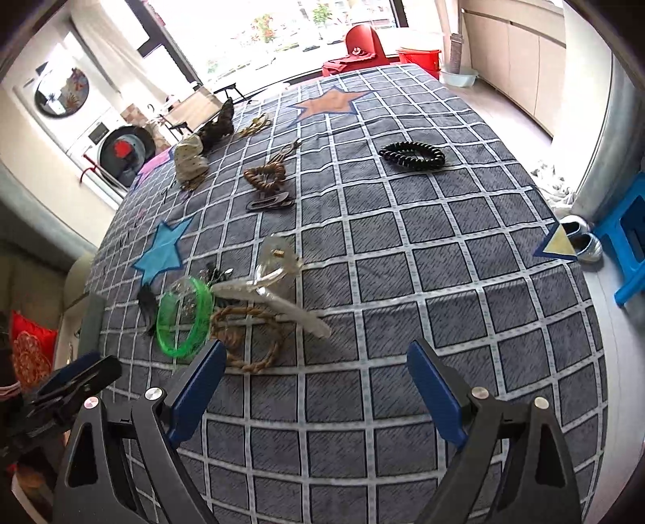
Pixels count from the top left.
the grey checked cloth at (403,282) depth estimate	16.3 centimetres
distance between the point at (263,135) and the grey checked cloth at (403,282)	31.4 centimetres
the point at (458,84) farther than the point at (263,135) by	80.5 centimetres
